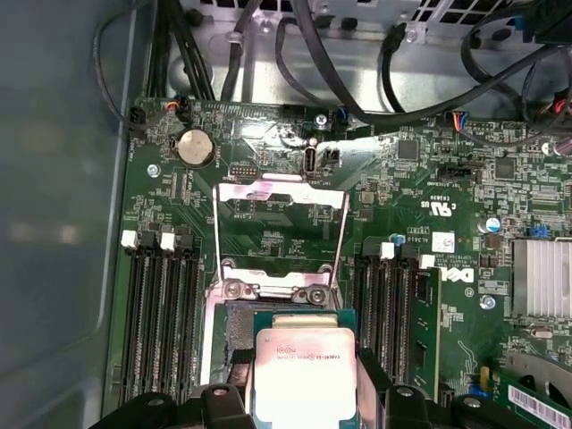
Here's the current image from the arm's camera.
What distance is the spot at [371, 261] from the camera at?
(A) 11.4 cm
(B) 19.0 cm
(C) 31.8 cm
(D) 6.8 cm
B
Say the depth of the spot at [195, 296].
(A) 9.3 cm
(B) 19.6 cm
B
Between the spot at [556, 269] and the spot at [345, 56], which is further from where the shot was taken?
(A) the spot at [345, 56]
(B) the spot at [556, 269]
A
